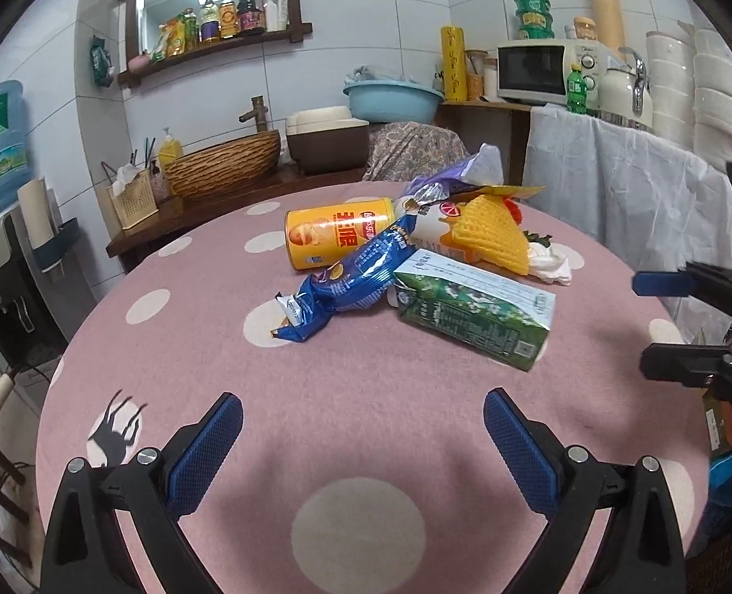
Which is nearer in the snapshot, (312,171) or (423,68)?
(312,171)

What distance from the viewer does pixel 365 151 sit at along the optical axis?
0.765 m

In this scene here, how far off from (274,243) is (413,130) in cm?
62.3

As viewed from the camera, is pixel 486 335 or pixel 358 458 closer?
pixel 358 458

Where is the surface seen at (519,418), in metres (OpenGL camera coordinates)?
(0.050, -0.039, -0.082)

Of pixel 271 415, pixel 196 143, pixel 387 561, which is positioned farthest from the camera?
pixel 196 143

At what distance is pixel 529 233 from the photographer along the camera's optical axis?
38.0 cm

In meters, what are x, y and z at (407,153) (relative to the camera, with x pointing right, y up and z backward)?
(0.120, 0.417, -0.795)

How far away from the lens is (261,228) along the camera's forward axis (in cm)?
45.7

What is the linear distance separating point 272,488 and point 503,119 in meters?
1.339

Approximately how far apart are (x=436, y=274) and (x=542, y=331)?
0.280 feet

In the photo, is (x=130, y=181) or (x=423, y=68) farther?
(x=423, y=68)

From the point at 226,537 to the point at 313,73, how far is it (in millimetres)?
1322

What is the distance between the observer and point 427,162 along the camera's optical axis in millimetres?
831

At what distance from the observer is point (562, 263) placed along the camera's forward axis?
0.893 feet

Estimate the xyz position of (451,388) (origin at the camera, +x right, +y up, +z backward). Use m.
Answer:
(0.057, -0.061, -0.189)

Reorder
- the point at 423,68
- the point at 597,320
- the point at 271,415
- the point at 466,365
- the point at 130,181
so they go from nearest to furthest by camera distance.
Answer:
the point at 271,415 → the point at 466,365 → the point at 597,320 → the point at 130,181 → the point at 423,68

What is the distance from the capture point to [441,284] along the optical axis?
20.6cm

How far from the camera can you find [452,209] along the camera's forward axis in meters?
0.296

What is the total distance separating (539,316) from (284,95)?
119.8 cm

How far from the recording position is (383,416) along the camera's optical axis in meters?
0.176

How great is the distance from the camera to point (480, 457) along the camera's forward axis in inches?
5.71

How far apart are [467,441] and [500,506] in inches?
1.81
